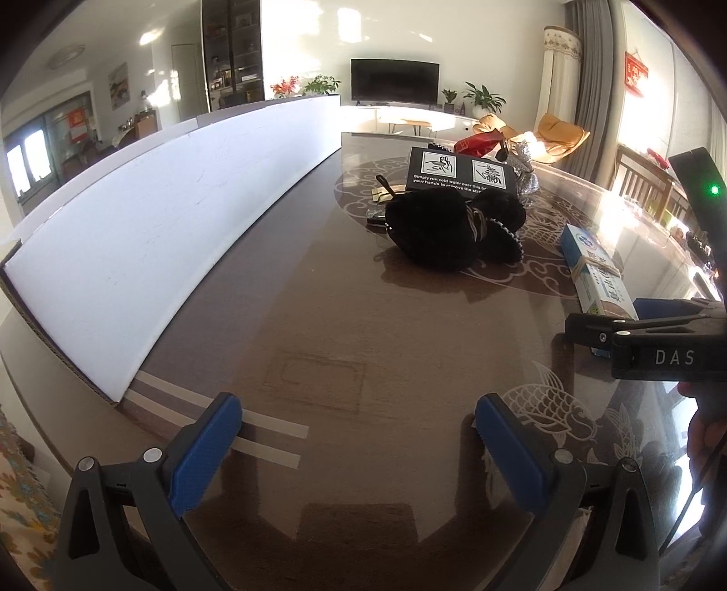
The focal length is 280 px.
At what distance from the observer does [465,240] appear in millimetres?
168

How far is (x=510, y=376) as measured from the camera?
12.5 cm

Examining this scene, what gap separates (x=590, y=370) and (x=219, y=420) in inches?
7.65

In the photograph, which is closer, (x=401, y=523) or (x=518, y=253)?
(x=401, y=523)

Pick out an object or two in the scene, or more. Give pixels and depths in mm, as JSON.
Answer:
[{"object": "long white cardboard wall", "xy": [150, 237], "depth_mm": 120}, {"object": "black printed box", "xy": [461, 173], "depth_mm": 210}, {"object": "black velvet pouch", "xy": [450, 227], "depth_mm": 169}]

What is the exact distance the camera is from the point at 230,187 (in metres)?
0.183

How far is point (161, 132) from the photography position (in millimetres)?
329

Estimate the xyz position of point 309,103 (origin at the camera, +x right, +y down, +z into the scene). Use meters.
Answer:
(-0.057, -0.258, 0.267)

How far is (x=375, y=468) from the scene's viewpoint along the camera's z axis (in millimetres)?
98

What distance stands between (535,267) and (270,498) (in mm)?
232

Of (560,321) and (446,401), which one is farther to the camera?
(560,321)

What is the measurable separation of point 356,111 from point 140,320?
2.960 m

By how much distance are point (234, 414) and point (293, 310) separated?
7.2 cm

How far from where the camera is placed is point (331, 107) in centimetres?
34.0

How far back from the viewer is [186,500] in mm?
55

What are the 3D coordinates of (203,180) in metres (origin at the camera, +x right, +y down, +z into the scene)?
(-0.102, -0.090, 0.151)

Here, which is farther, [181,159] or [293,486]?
[181,159]

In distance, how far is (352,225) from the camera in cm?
22.3
